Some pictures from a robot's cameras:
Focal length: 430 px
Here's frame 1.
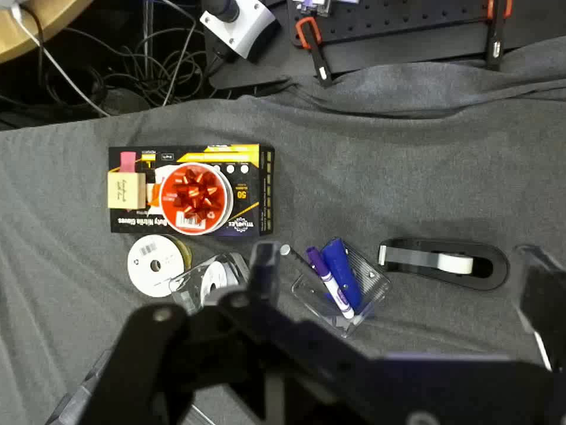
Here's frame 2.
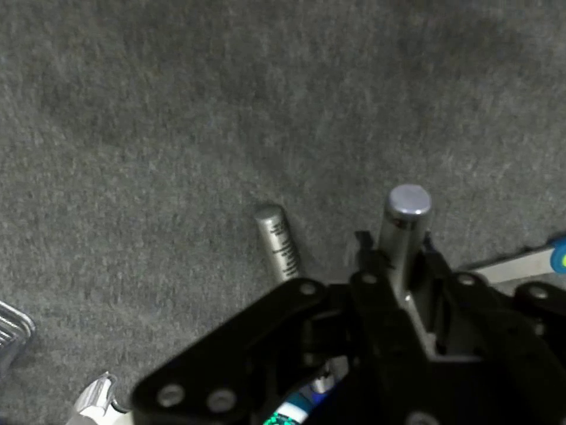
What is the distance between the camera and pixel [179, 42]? 19.0 centimetres
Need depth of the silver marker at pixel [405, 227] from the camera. 13.6 centimetres
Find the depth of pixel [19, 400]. 27.1 centimetres
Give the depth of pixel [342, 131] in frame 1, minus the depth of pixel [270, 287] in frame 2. 38.5 centimetres
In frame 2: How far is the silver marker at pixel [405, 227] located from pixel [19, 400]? 26.0 centimetres
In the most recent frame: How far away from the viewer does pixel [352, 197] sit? 22.2 centimetres
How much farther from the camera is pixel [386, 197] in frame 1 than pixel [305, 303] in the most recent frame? 50.7 centimetres
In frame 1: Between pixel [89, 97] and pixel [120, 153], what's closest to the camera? Pixel [120, 153]
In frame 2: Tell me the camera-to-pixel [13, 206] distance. 21.9 centimetres
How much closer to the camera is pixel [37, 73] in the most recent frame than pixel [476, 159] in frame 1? 38.6 centimetres
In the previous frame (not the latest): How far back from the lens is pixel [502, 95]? 55.5 centimetres
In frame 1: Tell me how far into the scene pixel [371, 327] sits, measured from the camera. 63.2 centimetres
